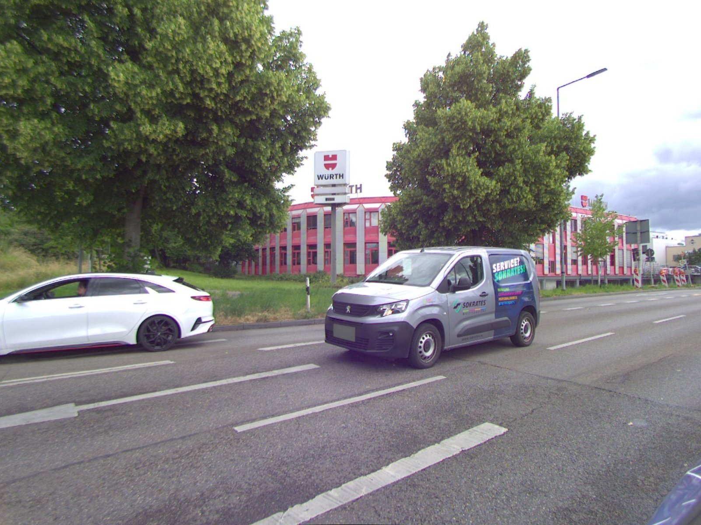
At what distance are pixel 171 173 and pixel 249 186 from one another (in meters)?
2.31

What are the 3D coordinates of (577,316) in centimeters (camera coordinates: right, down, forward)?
(643, 148, 1229)

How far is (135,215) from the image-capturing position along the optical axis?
12.1m

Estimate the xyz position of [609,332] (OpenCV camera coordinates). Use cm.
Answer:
(559, 146, 937)

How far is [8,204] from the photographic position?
1082cm

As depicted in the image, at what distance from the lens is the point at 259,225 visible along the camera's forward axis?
12946 millimetres

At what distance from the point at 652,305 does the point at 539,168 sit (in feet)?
21.1

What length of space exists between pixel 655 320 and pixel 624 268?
47422 millimetres

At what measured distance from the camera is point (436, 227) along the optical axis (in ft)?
61.2

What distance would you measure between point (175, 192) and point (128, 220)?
7.15 feet

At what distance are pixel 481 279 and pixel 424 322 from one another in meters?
1.71

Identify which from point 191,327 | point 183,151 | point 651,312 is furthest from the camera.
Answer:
point 651,312

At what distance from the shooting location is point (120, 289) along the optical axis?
25.2 feet

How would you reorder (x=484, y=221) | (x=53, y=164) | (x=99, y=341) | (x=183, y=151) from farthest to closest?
1. (x=484, y=221)
2. (x=53, y=164)
3. (x=183, y=151)
4. (x=99, y=341)

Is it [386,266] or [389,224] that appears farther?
[389,224]

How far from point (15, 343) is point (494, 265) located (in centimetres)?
787

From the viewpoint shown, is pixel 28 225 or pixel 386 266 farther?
pixel 28 225

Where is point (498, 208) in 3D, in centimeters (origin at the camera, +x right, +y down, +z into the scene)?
(586, -205, 1717)

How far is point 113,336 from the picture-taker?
7472 mm

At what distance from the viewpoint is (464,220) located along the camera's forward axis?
17.7m

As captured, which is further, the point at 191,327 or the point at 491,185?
the point at 491,185

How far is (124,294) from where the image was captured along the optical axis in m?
7.63

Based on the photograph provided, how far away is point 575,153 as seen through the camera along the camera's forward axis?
18887mm
